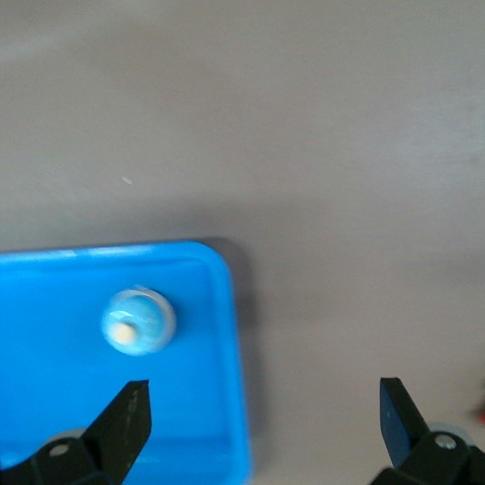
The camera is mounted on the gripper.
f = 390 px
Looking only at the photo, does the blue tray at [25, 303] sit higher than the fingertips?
Yes.
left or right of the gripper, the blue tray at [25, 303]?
Left.
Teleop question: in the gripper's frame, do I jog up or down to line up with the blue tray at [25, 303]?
Down.
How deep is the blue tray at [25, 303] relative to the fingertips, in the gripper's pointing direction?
Around 24.4 cm.
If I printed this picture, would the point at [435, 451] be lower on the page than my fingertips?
Yes.
